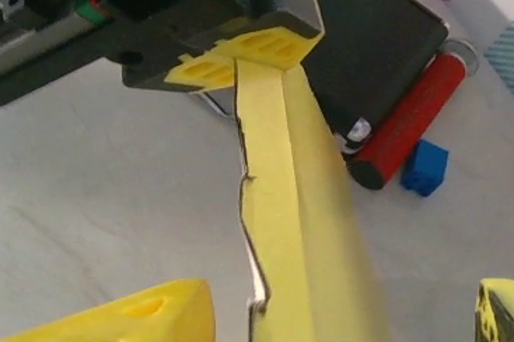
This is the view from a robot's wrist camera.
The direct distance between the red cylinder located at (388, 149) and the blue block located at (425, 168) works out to 0.041 m.
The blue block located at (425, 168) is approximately 0.036 m in width.
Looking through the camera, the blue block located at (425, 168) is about 0.515 m away.
